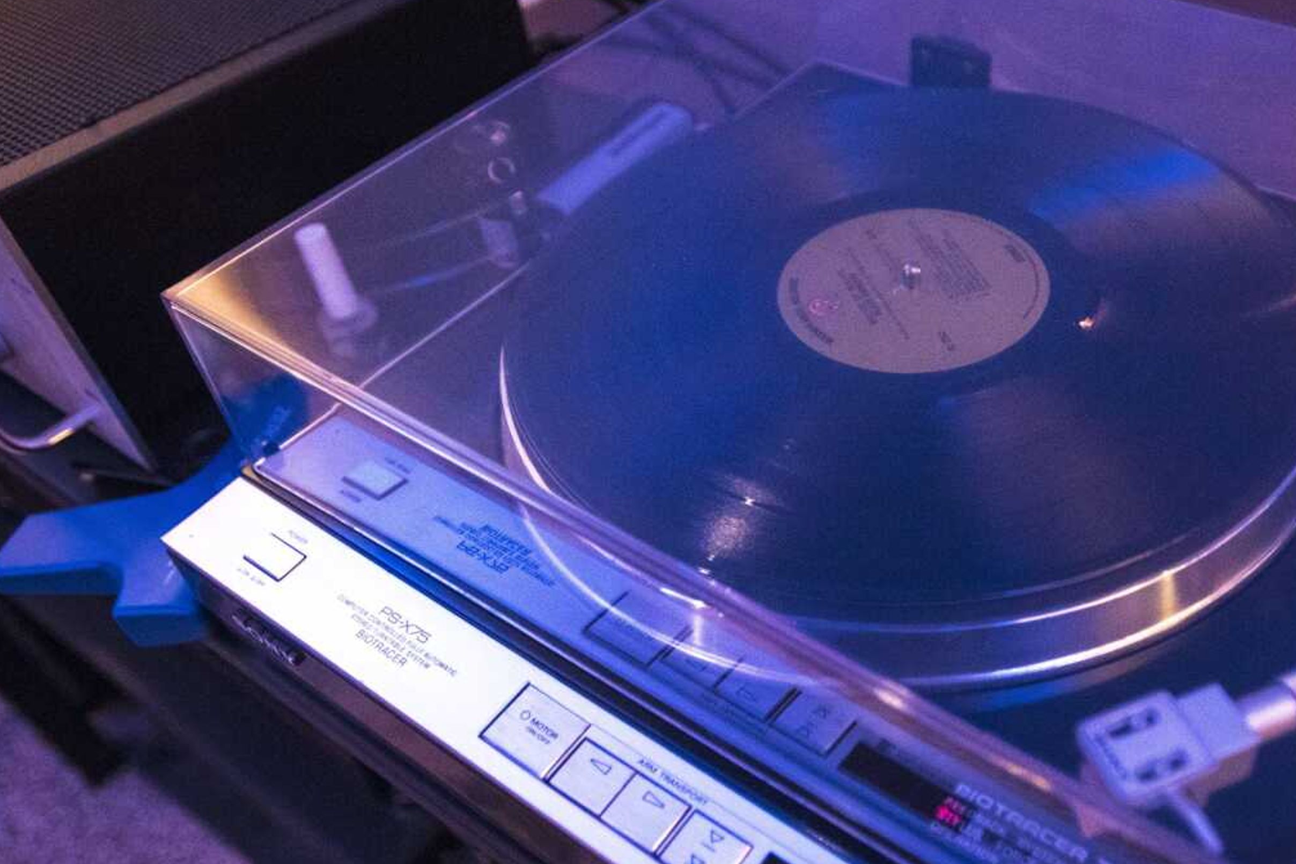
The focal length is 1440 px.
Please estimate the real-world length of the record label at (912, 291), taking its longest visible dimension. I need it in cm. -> 10.1
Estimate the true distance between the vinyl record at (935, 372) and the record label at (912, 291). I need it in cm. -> 4.6
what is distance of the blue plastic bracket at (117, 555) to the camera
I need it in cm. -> 56.5
